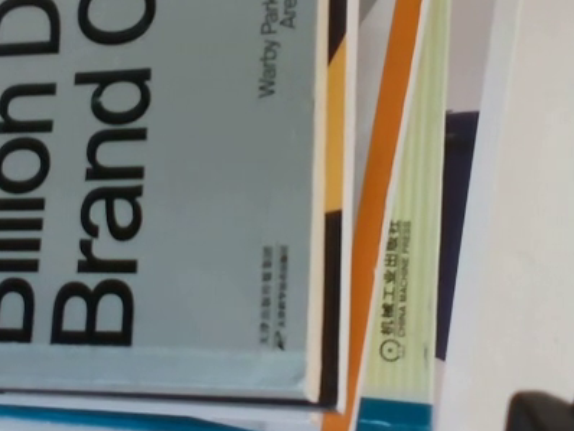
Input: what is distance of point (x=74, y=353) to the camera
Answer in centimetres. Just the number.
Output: 21.3
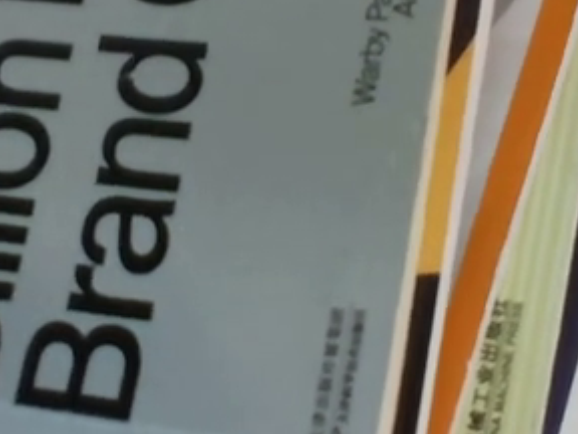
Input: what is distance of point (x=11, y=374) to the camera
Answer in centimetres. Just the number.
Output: 21.7
